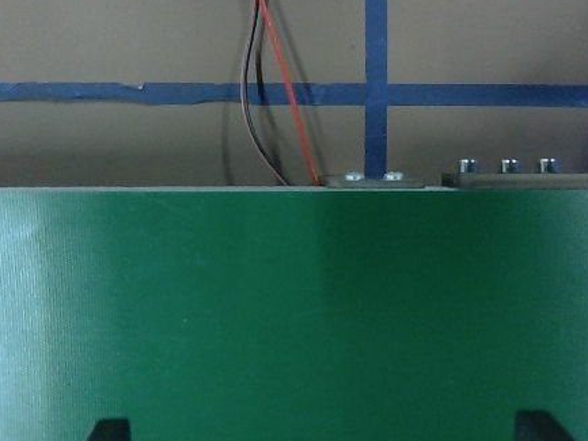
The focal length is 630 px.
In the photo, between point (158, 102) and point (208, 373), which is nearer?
point (208, 373)

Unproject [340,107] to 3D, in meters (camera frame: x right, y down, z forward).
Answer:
(0.021, -0.051, 0.287)

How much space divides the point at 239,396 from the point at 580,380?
0.121m

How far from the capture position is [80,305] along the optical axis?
0.220 metres

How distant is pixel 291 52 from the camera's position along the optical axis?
28.4 centimetres

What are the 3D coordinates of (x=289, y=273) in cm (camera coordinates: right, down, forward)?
(-0.1, 1.8, 22.1)

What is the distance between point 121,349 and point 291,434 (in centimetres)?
6.7

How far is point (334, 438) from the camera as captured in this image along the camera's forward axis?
0.748ft

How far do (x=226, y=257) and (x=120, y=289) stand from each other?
0.039m

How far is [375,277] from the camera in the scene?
222mm

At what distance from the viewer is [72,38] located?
0.280m

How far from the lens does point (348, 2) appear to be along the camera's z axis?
0.283 meters

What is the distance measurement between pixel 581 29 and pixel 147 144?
20.4 centimetres

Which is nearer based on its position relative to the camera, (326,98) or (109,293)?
(109,293)

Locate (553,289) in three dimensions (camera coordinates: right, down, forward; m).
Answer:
(0.090, 0.024, 0.225)

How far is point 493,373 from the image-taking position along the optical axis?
227 mm

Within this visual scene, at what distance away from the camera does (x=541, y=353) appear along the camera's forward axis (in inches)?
8.94

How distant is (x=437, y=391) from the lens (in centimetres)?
22.7

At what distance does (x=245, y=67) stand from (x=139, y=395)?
0.476 ft

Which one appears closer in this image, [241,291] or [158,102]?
[241,291]

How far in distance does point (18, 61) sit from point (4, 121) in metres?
0.028
